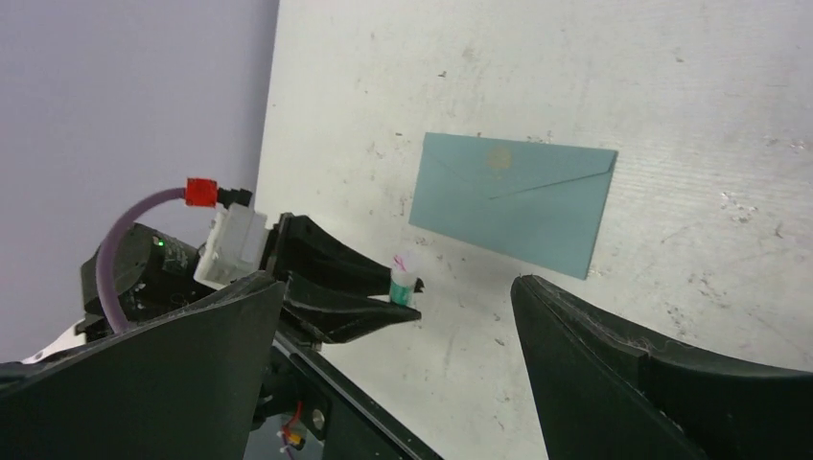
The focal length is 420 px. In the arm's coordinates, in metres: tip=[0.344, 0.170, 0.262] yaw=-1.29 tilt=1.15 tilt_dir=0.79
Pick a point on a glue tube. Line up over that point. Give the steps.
Glue tube: at (402, 292)
Spot straight below the gripper: (638, 264)
Error right in the picture ≈ -0.136 m
Error up in the picture ≈ -0.023 m
Picture right, in the arm's axes = (cos(yaw), sin(yaw)) = (cos(-1.29), sin(-1.29)) = (0.277, -0.961)
Picture up, in the arm's axes = (-sin(yaw), cos(yaw)) = (0.961, 0.277)
Move = error right × picture right + error up × picture up = -0.136 × (0.277, -0.961) + (-0.023) × (0.961, 0.277) = (-0.060, 0.124) m
Target = tip + move = (0.344, 0.170) + (-0.060, 0.124) = (0.284, 0.294) m
Length of the move = √((-0.060)² + 0.124²) = 0.138 m
Lined up before moving (within 0.02 m)? 0.138 ≥ 0.02, so no
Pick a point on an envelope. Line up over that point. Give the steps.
Envelope: at (509, 194)
Spot straight below the gripper: (638, 264)
Error right in the picture ≈ -0.114 m
Error up in the picture ≈ 0.066 m
Picture right, in the arm's axes = (cos(yaw), sin(yaw)) = (cos(-1.29), sin(-1.29)) = (0.277, -0.961)
Picture up, in the arm's axes = (-sin(yaw), cos(yaw)) = (0.961, 0.277)
Move = error right × picture right + error up × picture up = -0.114 × (0.277, -0.961) + 0.066 × (0.961, 0.277) = (0.032, 0.128) m
Target = tip + move = (0.344, 0.170) + (0.032, 0.128) = (0.376, 0.298) m
Length of the move = √(0.032² + 0.128²) = 0.132 m
Lined up before moving (within 0.02 m)? 0.132 ≥ 0.02, so no
